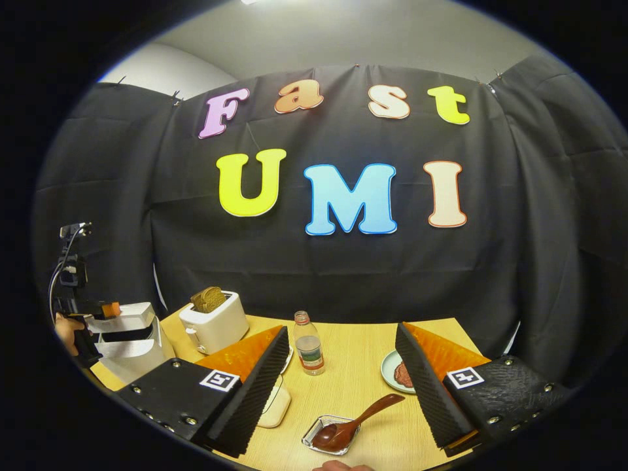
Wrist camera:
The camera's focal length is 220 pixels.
Along the camera's viewing axis, the light wooden table at (366, 340) is 563 mm out.
The photo places the spot at pixel (229, 258) at a depth of 867 mm.
In this image, the depth of the spot at pixel (283, 244) is roughly 815 mm.
The range from the camera to the spot at pixel (348, 232) is 759 mm.
The distance between the lens and the spot at pixel (184, 194) is 834 mm.
Measured from the camera, the spot at pixel (229, 169) is 835 mm away.
The distance from the camera to the spot at pixel (293, 273) is 813 mm.
